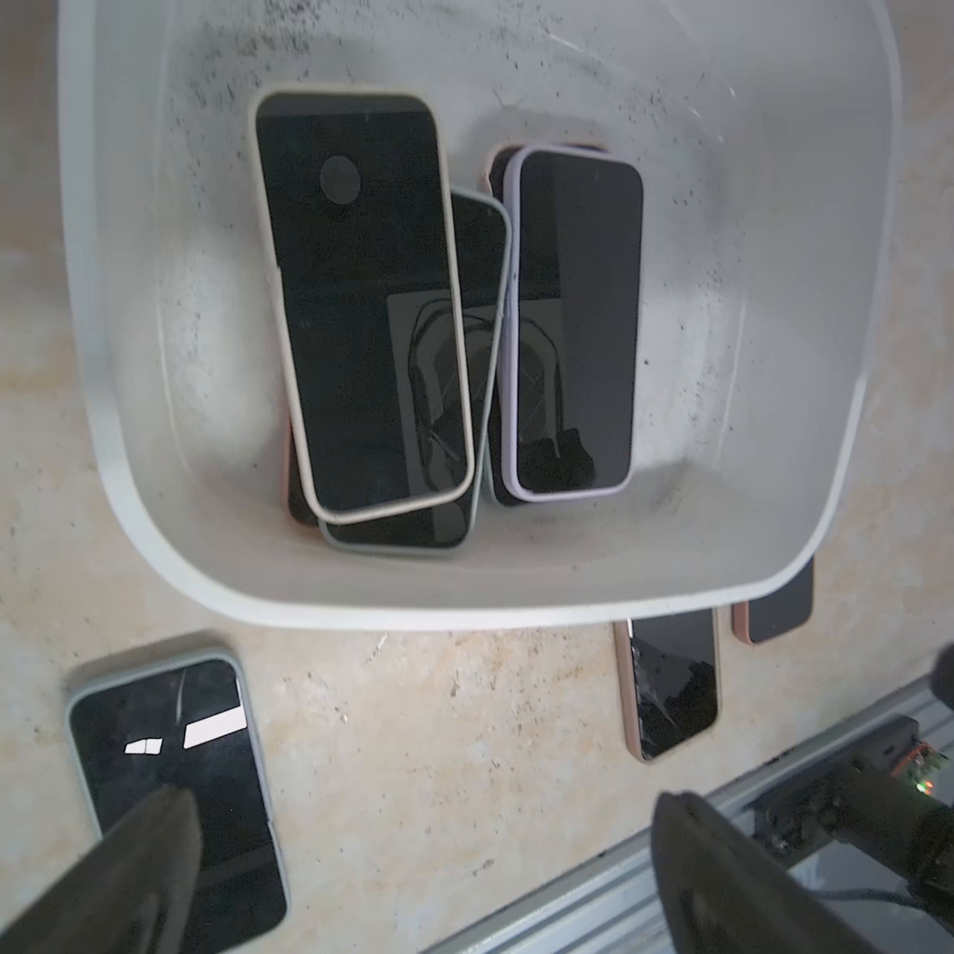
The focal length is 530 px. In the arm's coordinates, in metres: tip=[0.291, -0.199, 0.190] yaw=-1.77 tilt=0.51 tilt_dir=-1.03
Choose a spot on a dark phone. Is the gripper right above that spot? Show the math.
Dark phone: pixel (668, 647)
Spot straight below the gripper: (297, 621)
Gap right in the image: about 0.254 m
Gap up in the image: about -0.073 m
Image right, in the arm's axes = (cos(yaw), sin(yaw)) = (cos(-1.77), sin(-1.77)) = (-0.198, -0.980)
Image up, in the arm's axes = (-sin(yaw), cos(yaw)) = (0.980, -0.198)
Move = gap right * image right + gap up * image up = 0.254 * (-0.198, -0.980) + (-0.073) * (0.980, -0.198) = (-0.122, -0.234) m
Target = tip + move = (0.291, -0.199) + (-0.122, -0.234) = (0.169, -0.433) m
Distance to move = sqrt((-0.122)^2 + (-0.234)^2) = 0.264 m
Lined up (within 0.02 m)? 0.264 >= 0.02, so no
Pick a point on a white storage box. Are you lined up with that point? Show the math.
White storage box: pixel (742, 94)
Spot straight below the gripper: (297, 621)
Gap right in the image: about 0.257 m
Gap up in the image: about 0.228 m
Image right, in the arm's axes = (cos(yaw), sin(yaw)) = (cos(-1.77), sin(-1.77)) = (-0.198, -0.980)
Image up, in the arm's axes = (-sin(yaw), cos(yaw)) = (0.980, -0.198)
Move = gap right * image right + gap up * image up = 0.257 * (-0.198, -0.980) + 0.228 * (0.980, -0.198) = (0.173, -0.297) m
Target = tip + move = (0.291, -0.199) + (0.173, -0.297) = (0.464, -0.496) m
Distance to move = sqrt(0.173^2 + (-0.297)^2) = 0.344 m
Lined up (within 0.02 m)? 0.344 >= 0.02, so no
